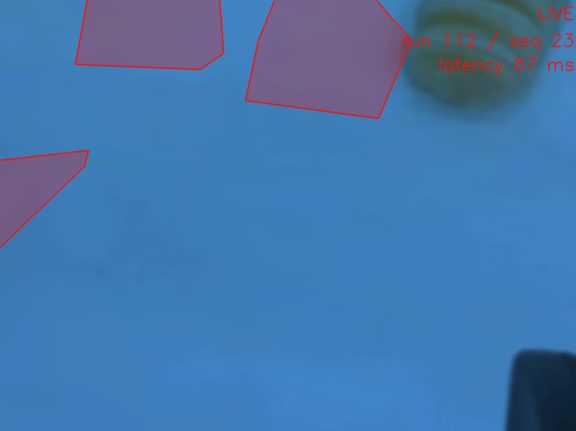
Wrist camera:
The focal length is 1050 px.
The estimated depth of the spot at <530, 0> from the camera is 48.8 centimetres.
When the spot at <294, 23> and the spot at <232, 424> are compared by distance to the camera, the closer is the spot at <232, 424>.
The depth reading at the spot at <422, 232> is 47.4 centimetres.
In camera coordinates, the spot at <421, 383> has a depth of 44.3 centimetres.
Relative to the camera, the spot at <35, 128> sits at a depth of 50.2 centimetres.
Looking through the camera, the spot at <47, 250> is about 47.3 centimetres away.
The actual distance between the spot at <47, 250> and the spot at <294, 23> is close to 16.9 centimetres.
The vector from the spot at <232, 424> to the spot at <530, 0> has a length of 23.5 centimetres.
